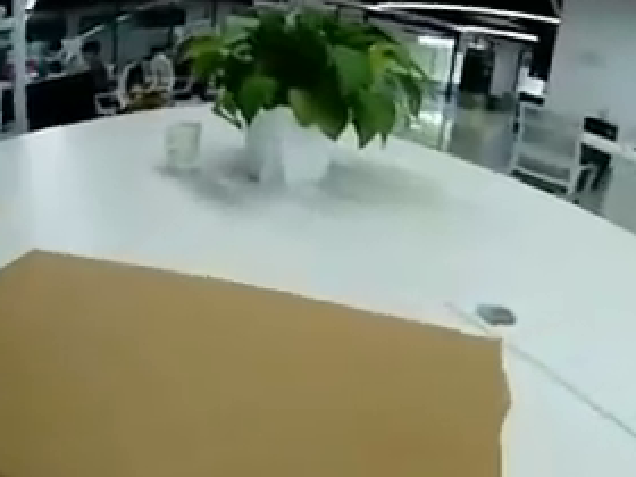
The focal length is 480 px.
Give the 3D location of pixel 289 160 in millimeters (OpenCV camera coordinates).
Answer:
(-44, -125, 750)

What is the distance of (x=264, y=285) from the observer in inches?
17.54

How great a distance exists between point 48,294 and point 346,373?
6.60 inches

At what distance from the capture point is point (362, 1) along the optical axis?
611.3cm

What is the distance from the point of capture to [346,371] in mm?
185

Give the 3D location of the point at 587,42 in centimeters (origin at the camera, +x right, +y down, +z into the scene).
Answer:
(287.3, -243.0, 450.0)

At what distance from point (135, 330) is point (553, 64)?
5.718 m

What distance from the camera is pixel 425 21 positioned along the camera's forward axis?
5.949 metres

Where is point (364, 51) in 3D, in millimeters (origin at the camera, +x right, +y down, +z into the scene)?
(64, -282, 672)

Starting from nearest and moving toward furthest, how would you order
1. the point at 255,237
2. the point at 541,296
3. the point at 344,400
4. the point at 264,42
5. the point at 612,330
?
the point at 344,400 < the point at 612,330 < the point at 541,296 < the point at 255,237 < the point at 264,42

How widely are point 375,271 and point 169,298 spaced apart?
295 mm

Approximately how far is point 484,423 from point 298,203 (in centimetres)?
54.2

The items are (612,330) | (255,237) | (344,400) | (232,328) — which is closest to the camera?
(344,400)

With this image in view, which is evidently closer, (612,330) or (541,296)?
(612,330)

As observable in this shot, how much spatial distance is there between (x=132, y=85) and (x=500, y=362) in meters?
6.121

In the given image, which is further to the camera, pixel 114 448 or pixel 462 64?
pixel 462 64

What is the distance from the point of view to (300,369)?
0.606 ft

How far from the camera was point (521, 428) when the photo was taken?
28.7cm

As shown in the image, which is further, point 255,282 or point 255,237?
point 255,237

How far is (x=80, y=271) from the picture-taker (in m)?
0.258

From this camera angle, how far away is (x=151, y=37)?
589.0cm

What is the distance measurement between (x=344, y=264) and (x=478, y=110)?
17.508ft

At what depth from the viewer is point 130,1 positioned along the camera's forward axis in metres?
5.764
